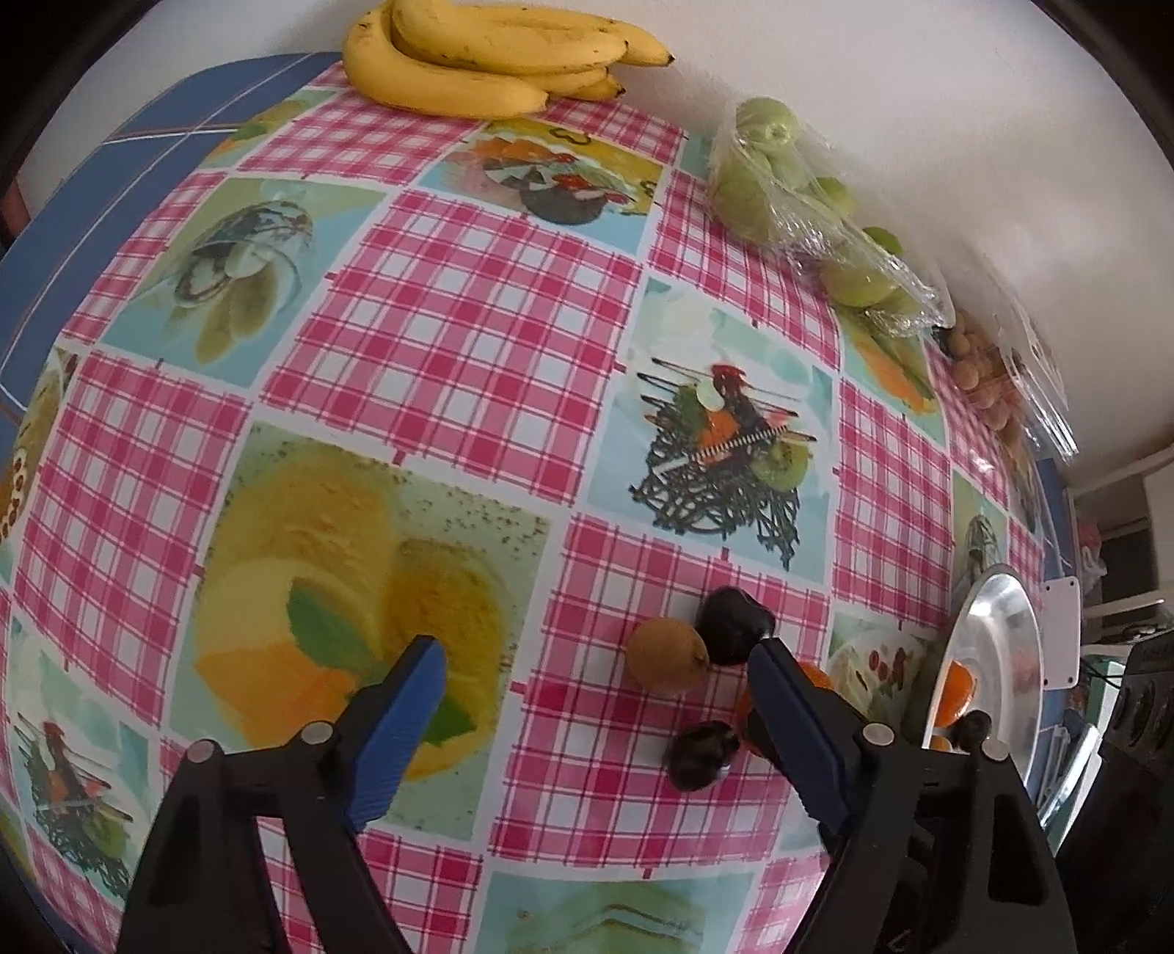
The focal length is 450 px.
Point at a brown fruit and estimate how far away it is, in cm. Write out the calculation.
Location: (666, 654)
Edge pixels: (626, 656), (708, 656)
Size in pixels = 708 - 626 = 82 px
Actual size ~ 2.6 cm
Depth = focal length * actual size / size in pixels = 450 * 2.6 / 82 = 14.3 cm
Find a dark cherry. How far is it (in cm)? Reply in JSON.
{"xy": [731, 621], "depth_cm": 14.1}
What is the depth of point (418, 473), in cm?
14.0
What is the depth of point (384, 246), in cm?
15.3
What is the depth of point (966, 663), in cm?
21.7
